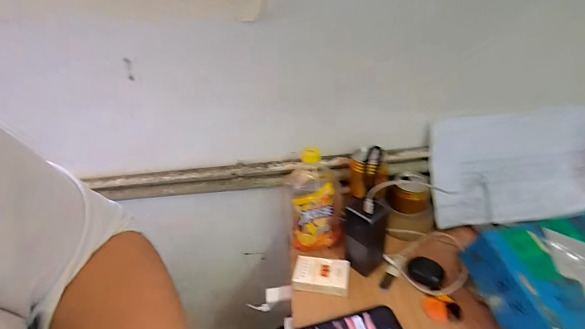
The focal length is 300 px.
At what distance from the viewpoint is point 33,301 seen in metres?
0.23

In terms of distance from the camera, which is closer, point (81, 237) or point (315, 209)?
point (81, 237)

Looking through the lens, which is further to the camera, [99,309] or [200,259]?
[200,259]

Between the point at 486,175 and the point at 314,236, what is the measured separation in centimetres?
35.5

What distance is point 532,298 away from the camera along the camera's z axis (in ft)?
1.15

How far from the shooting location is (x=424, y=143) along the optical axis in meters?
0.60

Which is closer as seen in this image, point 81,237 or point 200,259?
point 81,237

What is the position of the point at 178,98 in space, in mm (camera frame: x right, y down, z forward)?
(-202, -118, 539)

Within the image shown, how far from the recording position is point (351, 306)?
0.49 meters

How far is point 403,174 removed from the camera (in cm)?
58.9

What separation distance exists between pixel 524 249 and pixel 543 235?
0.04 meters

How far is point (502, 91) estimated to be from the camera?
55.8cm

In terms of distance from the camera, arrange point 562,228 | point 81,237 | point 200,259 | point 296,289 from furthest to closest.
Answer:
point 200,259, point 296,289, point 562,228, point 81,237

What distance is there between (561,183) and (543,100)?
0.16 meters

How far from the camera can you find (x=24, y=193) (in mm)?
214

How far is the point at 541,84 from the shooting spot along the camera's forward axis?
55.2cm

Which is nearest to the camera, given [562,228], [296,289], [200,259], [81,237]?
[81,237]

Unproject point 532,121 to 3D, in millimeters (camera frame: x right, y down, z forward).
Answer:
(461, -83, 582)

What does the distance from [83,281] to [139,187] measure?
360 millimetres

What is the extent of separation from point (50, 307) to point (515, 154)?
2.349 ft

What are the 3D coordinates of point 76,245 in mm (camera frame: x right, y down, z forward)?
(-175, 66, 245)

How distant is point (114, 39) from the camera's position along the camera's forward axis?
0.48m

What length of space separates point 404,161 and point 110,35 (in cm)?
56.2
